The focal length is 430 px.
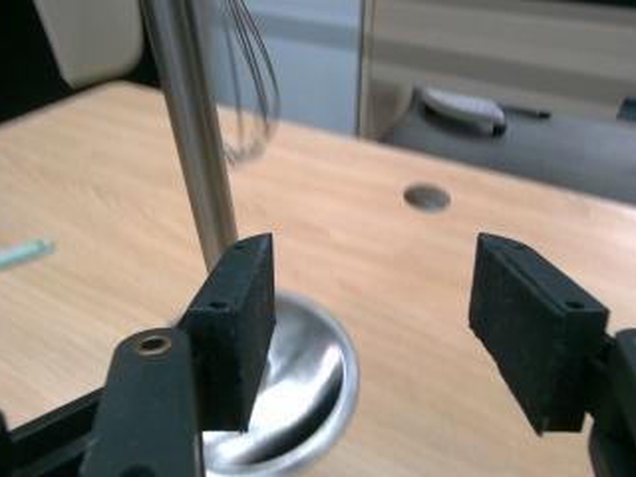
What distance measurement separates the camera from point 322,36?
1460mm

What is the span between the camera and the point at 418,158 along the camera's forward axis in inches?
20.22

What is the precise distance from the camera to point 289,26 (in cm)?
149.9

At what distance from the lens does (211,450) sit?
0.249 metres

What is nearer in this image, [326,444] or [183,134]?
[183,134]

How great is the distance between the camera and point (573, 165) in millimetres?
1618

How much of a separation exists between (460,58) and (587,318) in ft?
4.690

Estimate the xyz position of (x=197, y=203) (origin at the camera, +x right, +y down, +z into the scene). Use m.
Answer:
(-0.056, -0.016, 0.204)

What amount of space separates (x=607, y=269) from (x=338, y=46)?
129.3 centimetres

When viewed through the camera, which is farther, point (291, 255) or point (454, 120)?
point (454, 120)

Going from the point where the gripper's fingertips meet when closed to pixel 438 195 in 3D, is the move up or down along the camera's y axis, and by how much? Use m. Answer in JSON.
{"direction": "up", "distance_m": 0.052}

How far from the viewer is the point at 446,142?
1781mm

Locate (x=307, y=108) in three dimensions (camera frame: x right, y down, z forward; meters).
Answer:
(-0.041, -0.499, 1.658)

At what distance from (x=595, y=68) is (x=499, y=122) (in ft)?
2.060

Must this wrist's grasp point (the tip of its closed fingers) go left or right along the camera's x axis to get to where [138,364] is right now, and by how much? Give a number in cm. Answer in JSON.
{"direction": "left", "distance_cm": 4.0}

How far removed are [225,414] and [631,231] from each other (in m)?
0.457

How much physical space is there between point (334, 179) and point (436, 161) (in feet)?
0.420

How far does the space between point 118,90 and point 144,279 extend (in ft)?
1.483

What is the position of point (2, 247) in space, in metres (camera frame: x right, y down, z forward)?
(-0.280, 0.008, 0.394)

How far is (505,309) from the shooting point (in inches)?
3.39

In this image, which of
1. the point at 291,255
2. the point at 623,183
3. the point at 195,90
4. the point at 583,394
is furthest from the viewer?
the point at 623,183

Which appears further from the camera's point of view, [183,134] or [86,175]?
[86,175]

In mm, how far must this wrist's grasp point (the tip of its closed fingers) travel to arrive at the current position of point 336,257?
269

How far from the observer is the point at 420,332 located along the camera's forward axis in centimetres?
31.5

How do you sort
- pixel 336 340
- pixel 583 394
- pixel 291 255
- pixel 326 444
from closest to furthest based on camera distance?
pixel 583 394
pixel 326 444
pixel 336 340
pixel 291 255

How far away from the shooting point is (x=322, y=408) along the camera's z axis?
0.876ft

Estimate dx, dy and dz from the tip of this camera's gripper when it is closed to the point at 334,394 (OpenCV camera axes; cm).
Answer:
(-0.3, 9.3, 16.2)
